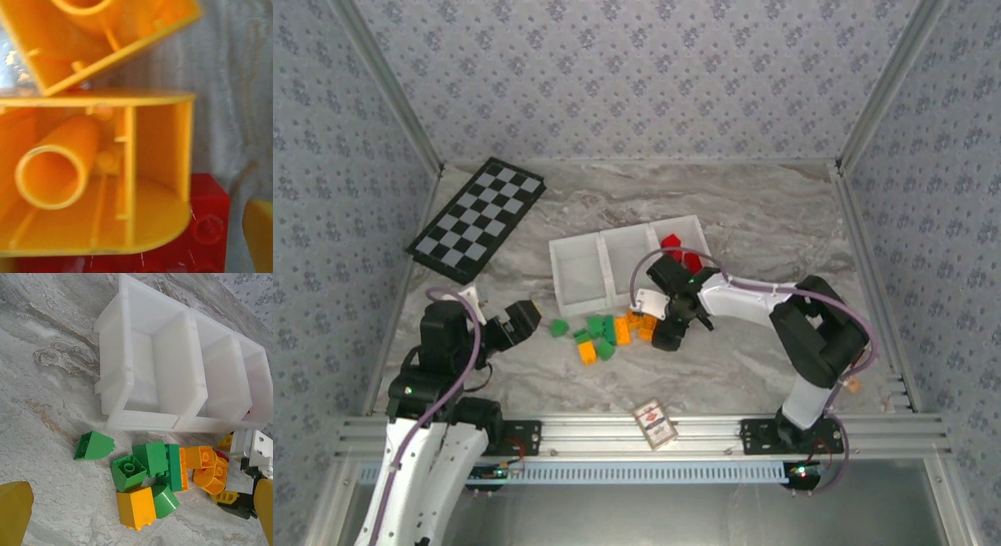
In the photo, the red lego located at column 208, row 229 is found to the right of the gripper.
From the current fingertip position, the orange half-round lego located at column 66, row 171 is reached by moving 1.8 centimetres left, 3.5 centimetres up and 2.0 centimetres back.
